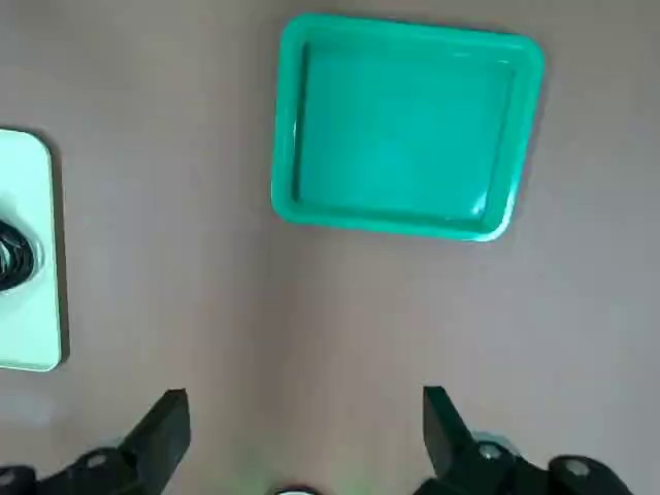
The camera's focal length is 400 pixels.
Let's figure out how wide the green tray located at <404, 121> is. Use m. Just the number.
0.334
